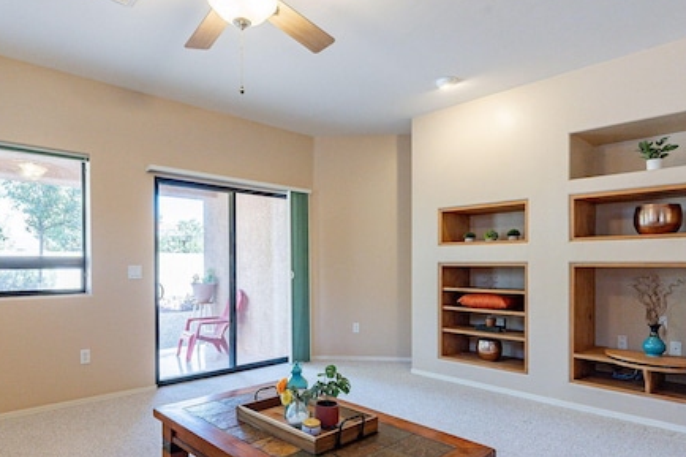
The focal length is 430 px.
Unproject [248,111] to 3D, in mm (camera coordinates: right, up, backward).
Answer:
(-978, 1170, -4465)

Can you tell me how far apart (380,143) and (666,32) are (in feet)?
9.18

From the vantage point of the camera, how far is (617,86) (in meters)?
3.54

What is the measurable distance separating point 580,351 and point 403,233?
2.22 m

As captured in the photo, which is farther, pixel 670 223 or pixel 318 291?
pixel 318 291

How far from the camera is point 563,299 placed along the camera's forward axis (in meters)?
3.69

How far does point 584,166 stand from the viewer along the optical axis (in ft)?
13.0

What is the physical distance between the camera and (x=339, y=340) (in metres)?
5.27

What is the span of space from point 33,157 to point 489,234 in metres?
4.01

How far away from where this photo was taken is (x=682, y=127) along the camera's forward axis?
3.66 metres

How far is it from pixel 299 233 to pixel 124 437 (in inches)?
117

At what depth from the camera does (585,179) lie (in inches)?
144

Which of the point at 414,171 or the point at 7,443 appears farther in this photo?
the point at 414,171

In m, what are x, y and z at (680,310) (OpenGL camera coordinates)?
(2.63, -0.67, -3.59)

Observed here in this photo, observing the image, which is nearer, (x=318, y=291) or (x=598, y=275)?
(x=598, y=275)

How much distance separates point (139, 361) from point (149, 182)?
163cm

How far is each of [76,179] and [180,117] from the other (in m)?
1.12

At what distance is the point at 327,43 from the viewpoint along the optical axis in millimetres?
2502

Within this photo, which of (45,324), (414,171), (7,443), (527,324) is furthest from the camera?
(414,171)

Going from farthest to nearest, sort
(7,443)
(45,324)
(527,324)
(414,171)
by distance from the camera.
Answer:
(414,171) → (527,324) → (45,324) → (7,443)

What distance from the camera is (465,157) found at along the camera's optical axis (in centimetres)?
433

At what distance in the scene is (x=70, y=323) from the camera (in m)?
3.31

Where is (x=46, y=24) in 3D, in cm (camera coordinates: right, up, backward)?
(-191, 130, -275)
